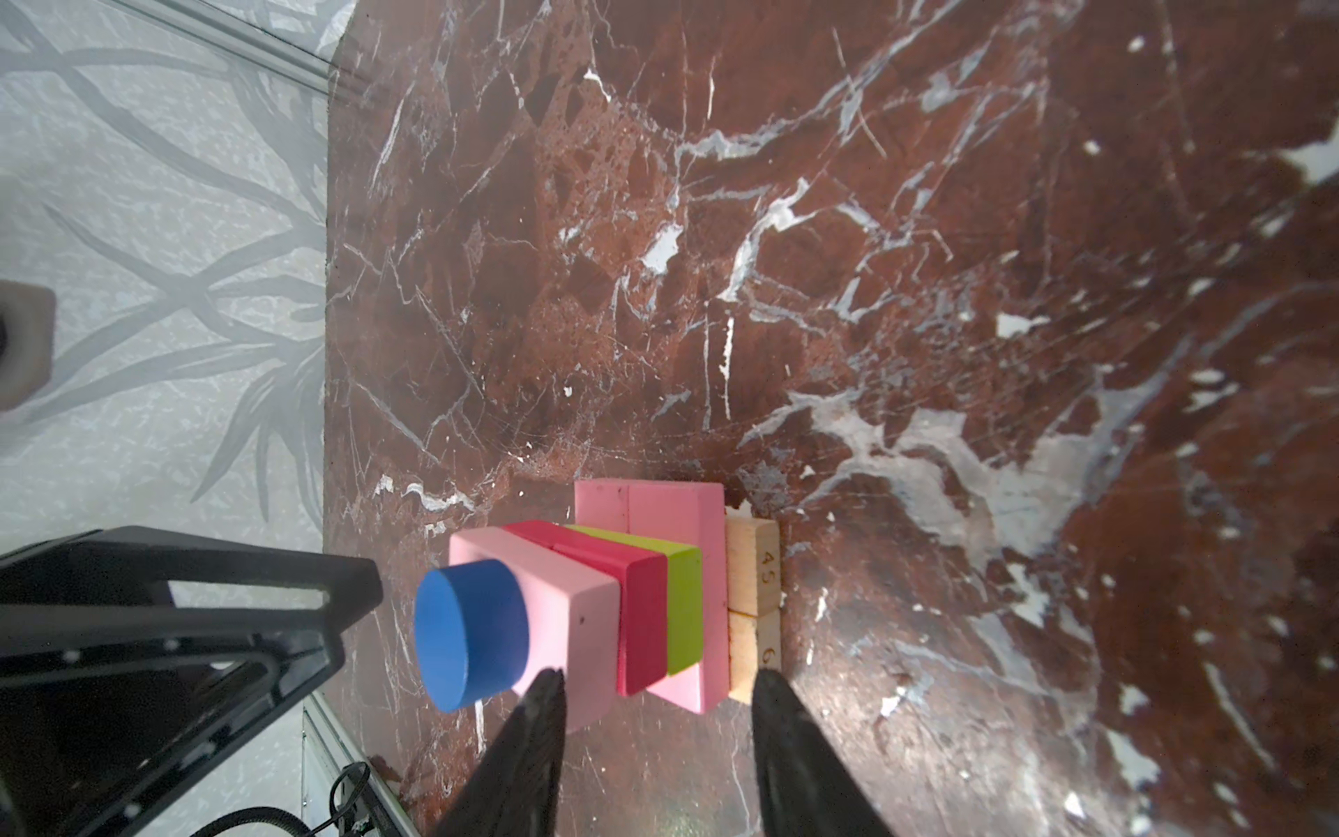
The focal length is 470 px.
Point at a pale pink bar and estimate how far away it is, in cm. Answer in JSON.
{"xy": [569, 594], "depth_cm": 10.2}
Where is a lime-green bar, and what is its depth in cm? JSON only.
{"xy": [681, 556], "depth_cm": 12.7}
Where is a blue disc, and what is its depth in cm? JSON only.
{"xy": [471, 626], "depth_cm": 10.3}
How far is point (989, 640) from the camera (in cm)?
11.2
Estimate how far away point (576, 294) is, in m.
0.23
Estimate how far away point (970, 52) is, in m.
0.12
